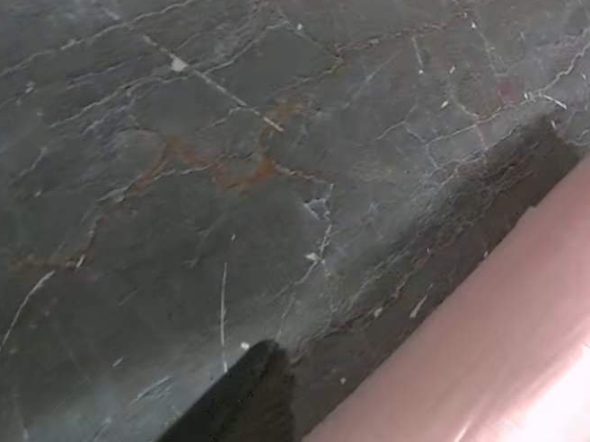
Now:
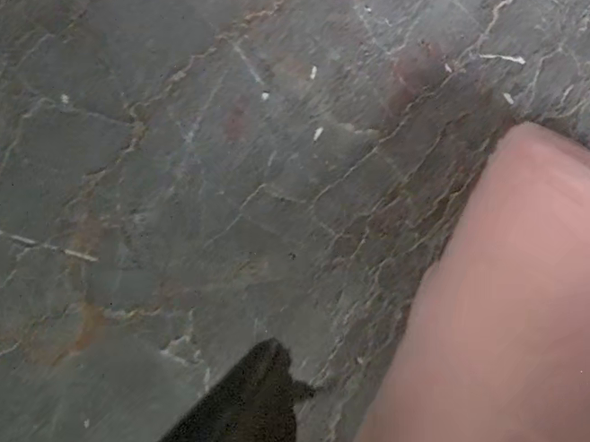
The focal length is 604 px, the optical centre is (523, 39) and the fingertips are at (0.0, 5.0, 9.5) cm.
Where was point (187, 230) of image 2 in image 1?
[347, 132]
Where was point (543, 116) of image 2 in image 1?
[569, 140]
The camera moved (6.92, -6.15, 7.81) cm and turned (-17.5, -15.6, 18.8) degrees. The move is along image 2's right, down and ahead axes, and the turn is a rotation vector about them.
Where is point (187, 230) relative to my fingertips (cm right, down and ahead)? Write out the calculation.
Match in image 1: (347, 132)
Lens distortion: small
With the camera's turn undone = (347, 132) rotated by (17.5, 15.6, -18.8) degrees = (523, -29)
Parallax in x = 523 - 187 = 336 px
Pixels from centre = 523 - 523 = 0 px
Depth = (focal length * move right - pixels from centre * move ahead) / parallax = (604 * 6.92 - 0 * 7.81) / 336 = (4179.68 - 0) / 336 = 4179.68 / 336 = 12.4 cm
Right of the camera: about -6.9 cm
Down from the camera: about 3.7 cm
From the fingertips = (right, down, depth) - fingertips = (-6.9, 3.7, 12.4) - (0.0, 5.0, 9.5) = (-6.9, -1.3, 2.9) cm
Between the fingers? no
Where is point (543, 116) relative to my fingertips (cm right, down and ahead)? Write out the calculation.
Match in image 1: (569, 140)
Lens distortion: small
With the camera's turn undone = (569, 140) rotated by (17.5, 15.6, -18.8) degrees = (742, -93)
Parallax in y = -93 - 116 = -209 px
Pixels from centre = -93 - 39 = -132 px
Depth = (focal length * move down - pixels from centre * move ahead) / parallax = (604 * (-6.15) - (-132) * 7.81) / (-209) = (-3714.6 - (-1030.92)) / (-209) = -2683.68 / (-209) = 12.8 cm
Right of the camera = (x - centre x) * depth / focal length = (543 - 523) * 12.8 / 604 = 0.4 cm
Down from the camera = (y - centre y) * depth / focal length = (116 - 39) * 12.8 / 604 = 1.6 cm
From the fingertips = (right, down, depth) - fingertips = (0.4, 1.6, 12.8) - (0.0, 5.0, 9.5) = (0.4, -3.4, 3.3) cm
Between the fingers? no
